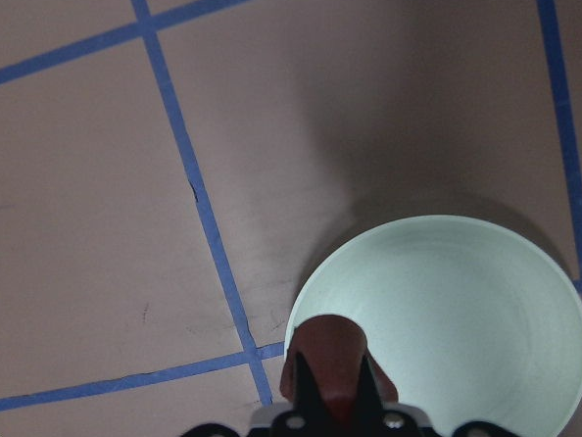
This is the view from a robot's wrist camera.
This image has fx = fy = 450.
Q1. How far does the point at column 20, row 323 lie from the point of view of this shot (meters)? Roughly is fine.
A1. 0.36 meters

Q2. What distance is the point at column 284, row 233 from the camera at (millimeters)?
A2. 318 millimeters

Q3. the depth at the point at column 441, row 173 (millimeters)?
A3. 297 millimeters

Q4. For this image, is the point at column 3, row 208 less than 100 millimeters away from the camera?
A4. No

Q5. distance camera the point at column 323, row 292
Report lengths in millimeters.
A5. 314 millimeters

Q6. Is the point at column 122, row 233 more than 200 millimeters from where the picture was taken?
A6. Yes

